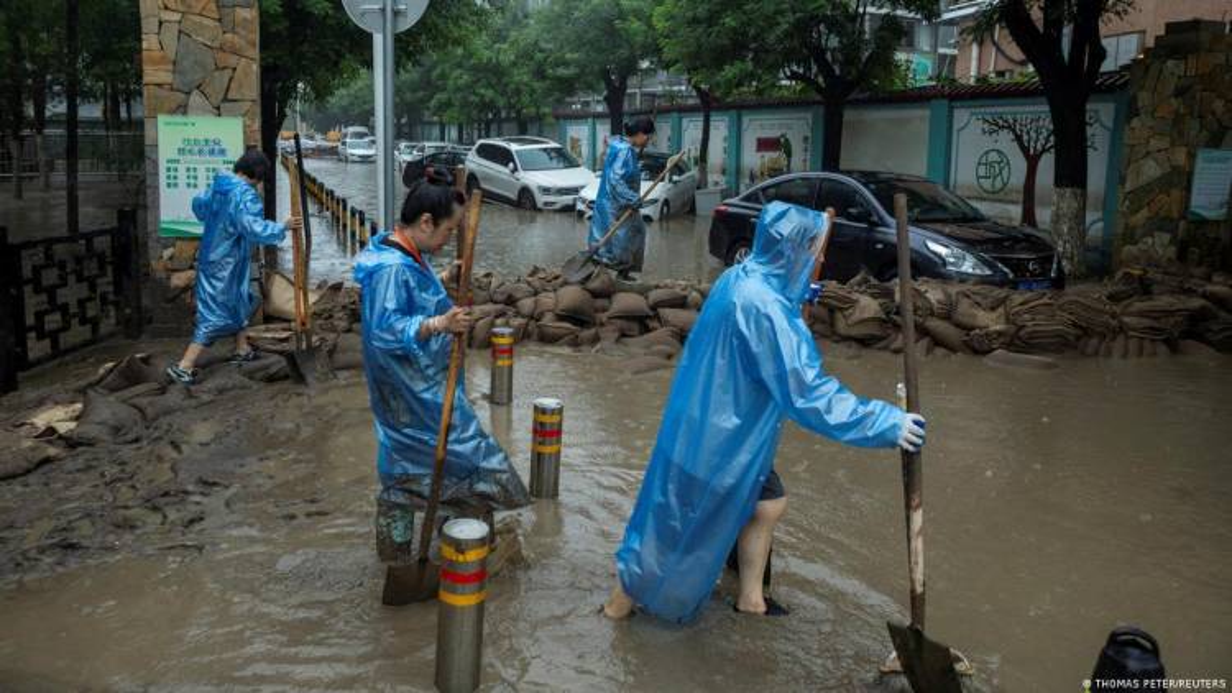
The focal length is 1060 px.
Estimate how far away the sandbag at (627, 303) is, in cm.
893.8
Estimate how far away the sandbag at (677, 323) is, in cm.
884.4
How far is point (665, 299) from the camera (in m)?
9.062
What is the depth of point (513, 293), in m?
9.312
